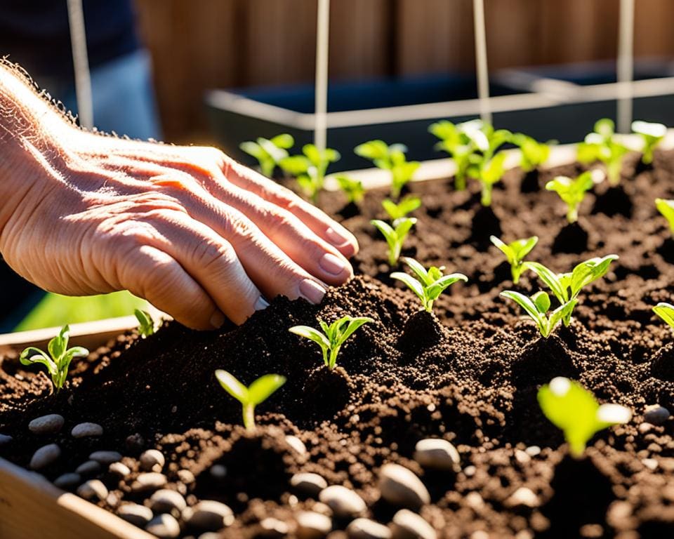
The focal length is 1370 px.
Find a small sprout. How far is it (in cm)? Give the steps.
Location: (578, 413)
Endpoints: (538, 393), (625, 422)
Size in pixels = √((625 - 538)² + (422 - 393)²) = 92 px
Actual size ≈ 3.8 cm
Depth = focal length × actual size / size in pixels = 1370 × 3.8 / 92 = 56.6 cm
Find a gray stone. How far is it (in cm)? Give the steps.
Location: (402, 487)
Endpoints: (379, 470), (426, 503)
Size in pixels = √((426 - 379)² + (503 - 470)²) = 57 px
Actual size ≈ 2.5 cm
Depth = focal length × actual size / size in pixels = 1370 × 2.5 / 57 = 60.1 cm
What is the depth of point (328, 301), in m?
0.764
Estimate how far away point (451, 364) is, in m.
0.726
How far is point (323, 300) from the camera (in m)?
0.765
